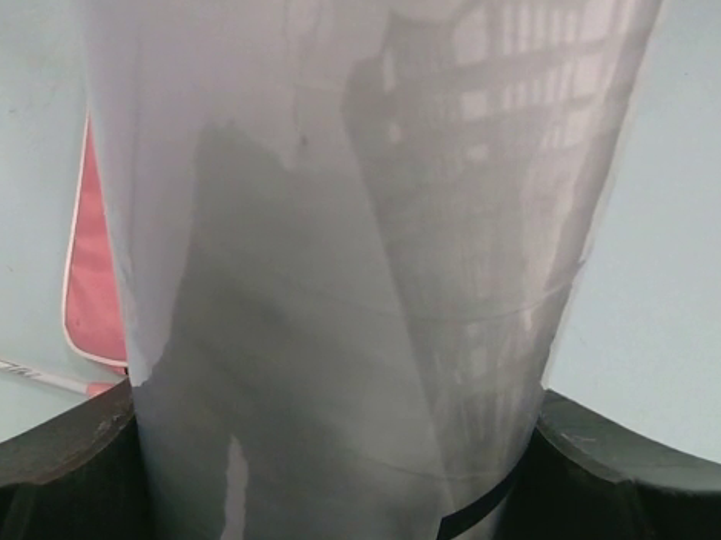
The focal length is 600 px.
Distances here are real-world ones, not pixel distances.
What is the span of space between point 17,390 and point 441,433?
384 millimetres

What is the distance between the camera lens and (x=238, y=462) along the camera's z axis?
0.250 ft

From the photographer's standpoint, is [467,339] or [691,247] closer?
[467,339]

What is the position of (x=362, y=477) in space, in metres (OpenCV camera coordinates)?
(0.000, 0.026, 0.074)

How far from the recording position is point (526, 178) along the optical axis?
0.204 ft

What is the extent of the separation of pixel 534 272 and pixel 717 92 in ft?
0.874

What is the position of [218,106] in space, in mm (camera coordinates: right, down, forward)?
(-14, -16, 57)

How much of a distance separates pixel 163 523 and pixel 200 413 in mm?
33

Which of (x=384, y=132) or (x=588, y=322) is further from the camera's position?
(x=588, y=322)

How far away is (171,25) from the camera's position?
0.056 m

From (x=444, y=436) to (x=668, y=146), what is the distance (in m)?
0.256

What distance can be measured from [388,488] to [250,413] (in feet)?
0.067

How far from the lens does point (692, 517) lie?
5.2 cm

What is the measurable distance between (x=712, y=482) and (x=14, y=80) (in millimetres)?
491

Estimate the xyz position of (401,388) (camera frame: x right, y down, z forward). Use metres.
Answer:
(0.005, 0.014, 0.070)

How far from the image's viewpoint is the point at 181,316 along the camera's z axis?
70 mm

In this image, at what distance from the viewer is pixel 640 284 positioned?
275 mm

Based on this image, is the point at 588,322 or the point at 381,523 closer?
the point at 381,523

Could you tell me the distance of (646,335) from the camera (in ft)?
0.889

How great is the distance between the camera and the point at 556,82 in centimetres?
5.9

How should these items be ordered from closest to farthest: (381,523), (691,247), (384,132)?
(384,132) < (381,523) < (691,247)

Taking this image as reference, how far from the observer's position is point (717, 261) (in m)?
0.267

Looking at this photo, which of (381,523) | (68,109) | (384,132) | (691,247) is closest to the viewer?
(384,132)
